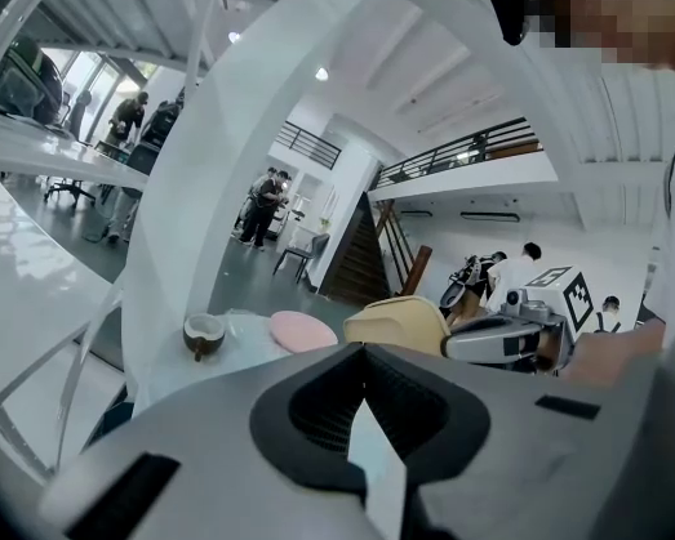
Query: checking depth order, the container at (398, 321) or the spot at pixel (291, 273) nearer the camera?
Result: The container at (398, 321)
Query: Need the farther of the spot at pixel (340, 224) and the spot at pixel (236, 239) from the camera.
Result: The spot at pixel (236, 239)
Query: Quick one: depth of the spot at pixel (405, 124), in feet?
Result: Approx. 16.1 ft
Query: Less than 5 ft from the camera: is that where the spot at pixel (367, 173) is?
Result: No
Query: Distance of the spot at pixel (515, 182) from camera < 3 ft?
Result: No
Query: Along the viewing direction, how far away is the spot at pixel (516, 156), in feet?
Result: Approx. 5.3 ft
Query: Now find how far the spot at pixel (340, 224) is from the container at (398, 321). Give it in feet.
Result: Approx. 8.0 ft
